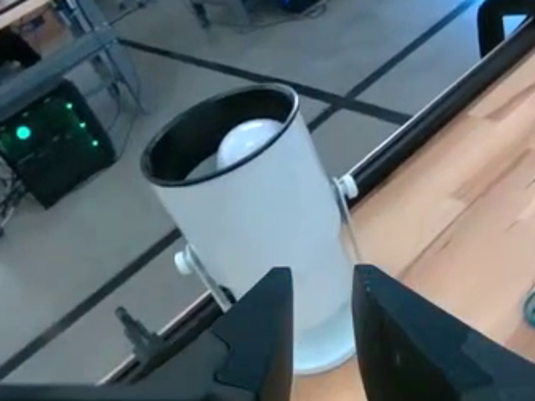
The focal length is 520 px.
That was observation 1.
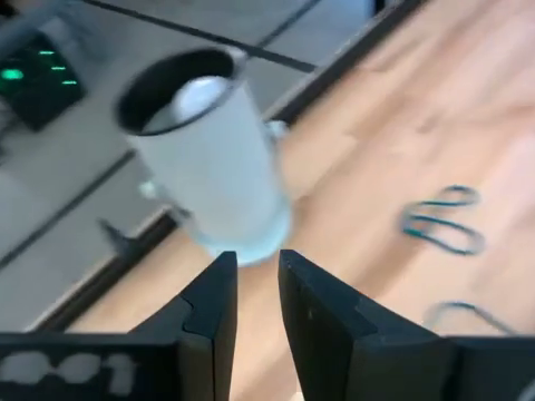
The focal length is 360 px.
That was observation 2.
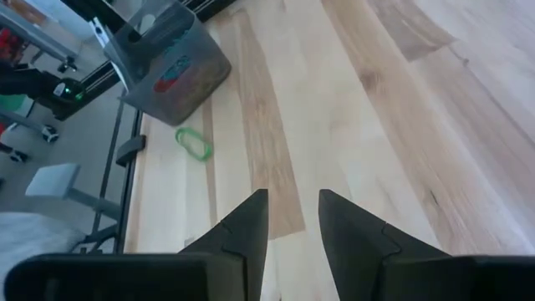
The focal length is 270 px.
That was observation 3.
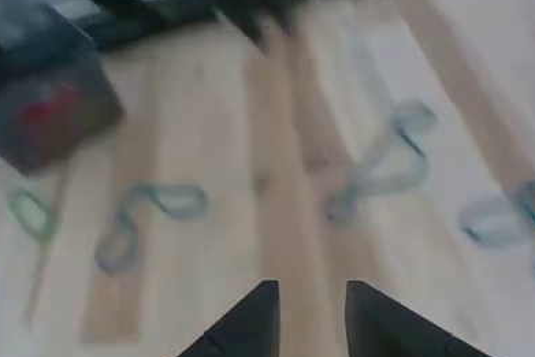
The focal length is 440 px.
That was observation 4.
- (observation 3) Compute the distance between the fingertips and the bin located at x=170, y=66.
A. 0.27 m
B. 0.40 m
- A
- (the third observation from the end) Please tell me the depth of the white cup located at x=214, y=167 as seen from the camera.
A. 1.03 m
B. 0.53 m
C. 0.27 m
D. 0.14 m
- C
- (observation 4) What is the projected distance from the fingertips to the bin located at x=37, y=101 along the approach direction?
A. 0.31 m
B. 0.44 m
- A
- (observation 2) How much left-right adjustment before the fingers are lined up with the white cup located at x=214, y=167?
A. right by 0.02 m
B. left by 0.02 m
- B
